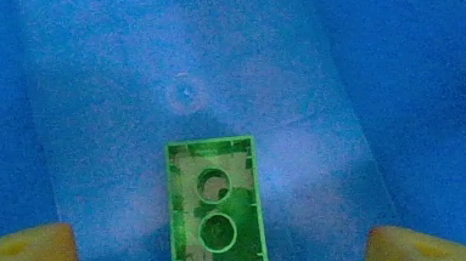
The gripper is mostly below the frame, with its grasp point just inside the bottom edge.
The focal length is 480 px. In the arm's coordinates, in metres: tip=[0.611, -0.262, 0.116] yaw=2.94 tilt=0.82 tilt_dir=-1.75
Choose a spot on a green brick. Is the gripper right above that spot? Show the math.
Green brick: pixel (213, 210)
Going straight down, the gripper lands at: (224, 249)
Offset right in the picture ≈ -0.004 m
Offset up in the picture ≈ 0.013 m
Picture right, in the arm's axes = (cos(yaw), sin(yaw)) = (cos(2.94), sin(2.94)) = (-0.980, 0.200)
Picture up, in the arm's axes = (-sin(yaw), cos(yaw)) = (-0.200, -0.980)
Move = offset right · picture right + offset up · picture up = -0.004 · (-0.980, 0.200) + 0.013 · (-0.200, -0.980) = (0.001, -0.014) m
Target = tip + move = (0.611, -0.262) + (0.001, -0.014) = (0.612, -0.276) m
Length of the move = √(0.001² + (-0.014)²) = 0.014 m
Lined up (within 0.02 m)? 0.014 < 0.02, so yes
